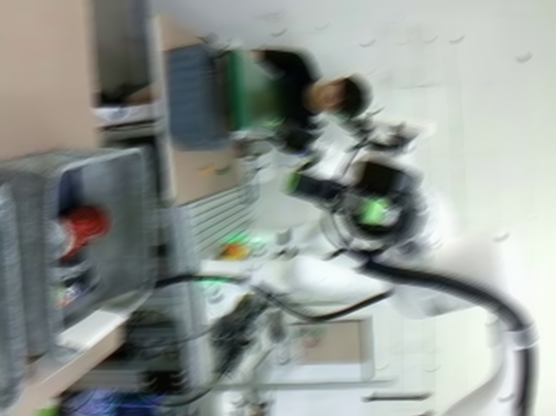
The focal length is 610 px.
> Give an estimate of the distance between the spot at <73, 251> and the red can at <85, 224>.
Roughly 0.04 meters
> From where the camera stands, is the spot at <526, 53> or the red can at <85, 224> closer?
The red can at <85, 224>
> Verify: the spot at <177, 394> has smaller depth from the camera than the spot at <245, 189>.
Yes
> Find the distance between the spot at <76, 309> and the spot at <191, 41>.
Roughly 1.32 meters
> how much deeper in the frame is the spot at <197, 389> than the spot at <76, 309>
Roughly 1.20 meters
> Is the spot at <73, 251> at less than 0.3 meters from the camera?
No
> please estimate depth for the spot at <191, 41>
Roughly 1.92 meters
